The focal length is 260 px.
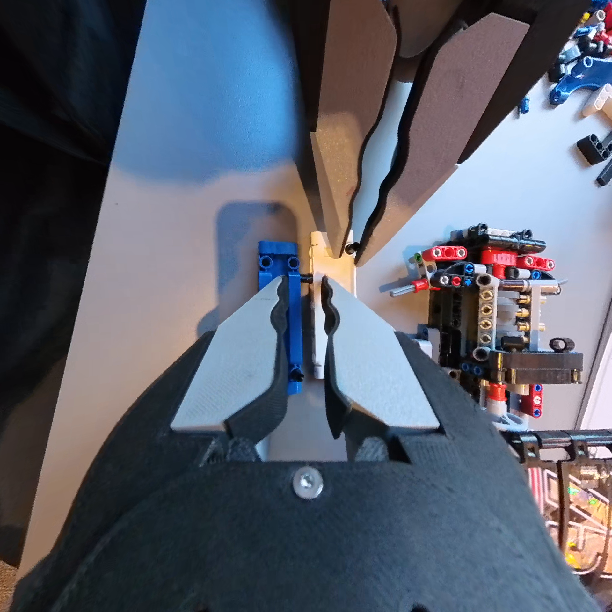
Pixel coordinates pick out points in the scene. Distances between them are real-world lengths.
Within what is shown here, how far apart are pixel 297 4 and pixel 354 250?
0.097 meters

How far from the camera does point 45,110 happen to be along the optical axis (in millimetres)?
124

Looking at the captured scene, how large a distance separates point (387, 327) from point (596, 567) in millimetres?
146

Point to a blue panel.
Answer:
(293,314)

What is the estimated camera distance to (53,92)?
0.123 m

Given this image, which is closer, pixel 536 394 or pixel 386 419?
pixel 386 419

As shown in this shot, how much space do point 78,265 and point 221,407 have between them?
0.456ft

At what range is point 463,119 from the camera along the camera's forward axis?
97 millimetres

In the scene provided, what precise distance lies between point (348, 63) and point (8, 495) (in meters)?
0.296

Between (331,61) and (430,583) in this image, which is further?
(331,61)

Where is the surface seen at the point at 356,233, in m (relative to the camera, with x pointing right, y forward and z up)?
(0.033, 0.166, 0.047)

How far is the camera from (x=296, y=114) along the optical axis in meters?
0.160

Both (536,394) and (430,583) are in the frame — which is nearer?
(430,583)

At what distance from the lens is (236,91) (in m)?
0.153

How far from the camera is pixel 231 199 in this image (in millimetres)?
153

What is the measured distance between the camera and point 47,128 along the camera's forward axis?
12.5 centimetres

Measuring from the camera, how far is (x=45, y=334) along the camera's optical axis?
14.4 centimetres

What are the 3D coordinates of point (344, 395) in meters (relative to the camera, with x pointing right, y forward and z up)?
(0.011, 0.072, -0.025)
